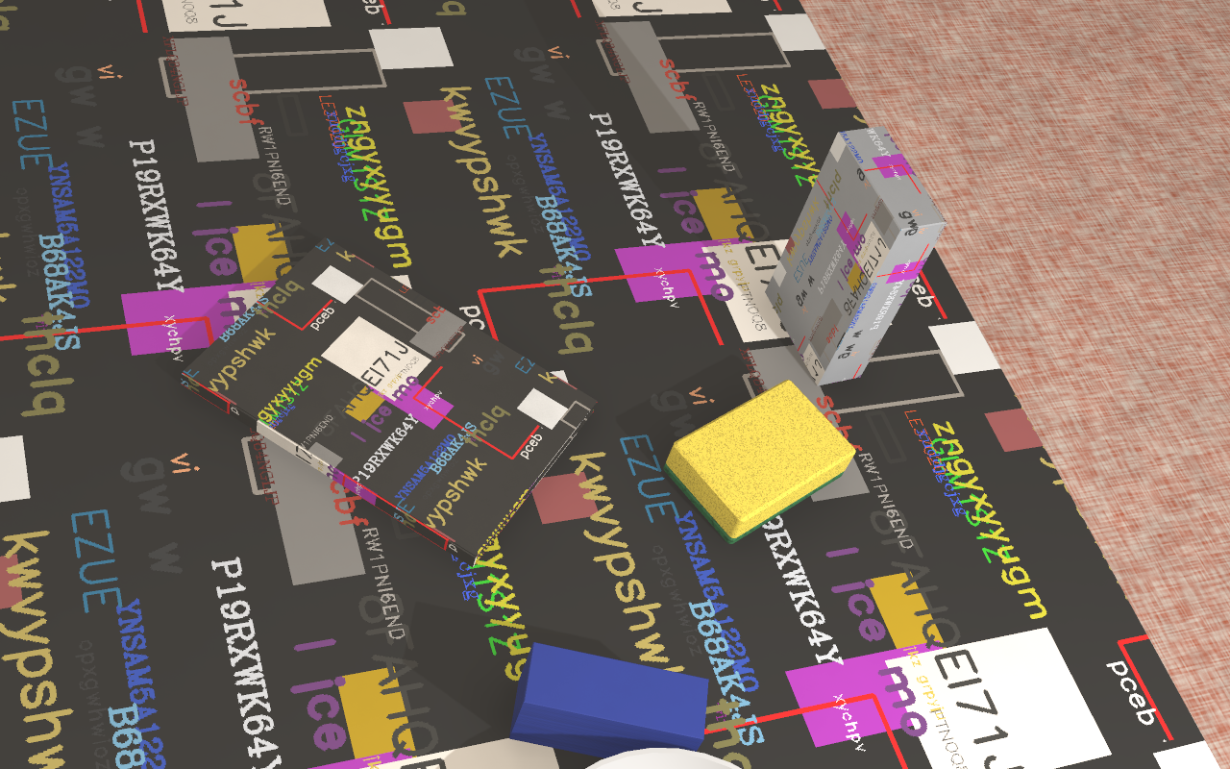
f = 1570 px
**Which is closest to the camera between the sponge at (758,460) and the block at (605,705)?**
block

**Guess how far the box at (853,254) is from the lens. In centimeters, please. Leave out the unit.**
105.8

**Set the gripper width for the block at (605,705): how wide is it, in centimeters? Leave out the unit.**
5.9

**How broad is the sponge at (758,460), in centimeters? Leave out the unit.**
7.6

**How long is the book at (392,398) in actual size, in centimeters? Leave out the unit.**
22.6

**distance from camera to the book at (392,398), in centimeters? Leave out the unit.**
102.8

